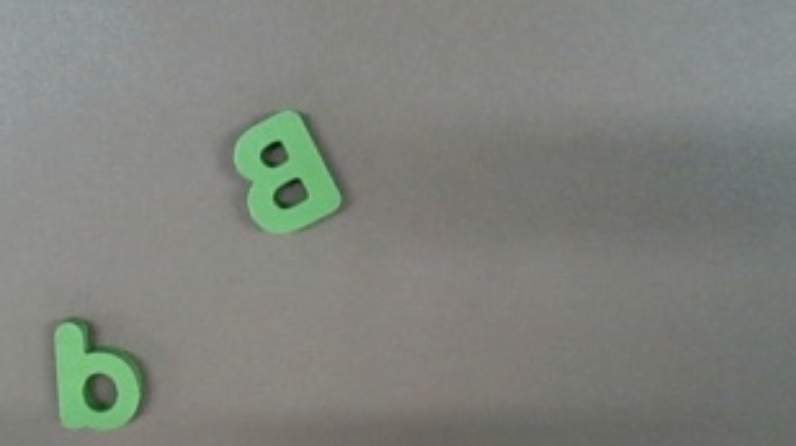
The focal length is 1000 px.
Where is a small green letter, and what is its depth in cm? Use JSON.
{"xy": [279, 161], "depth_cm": 28.5}
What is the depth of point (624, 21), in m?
0.274
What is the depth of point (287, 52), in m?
0.280
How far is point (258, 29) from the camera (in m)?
0.279
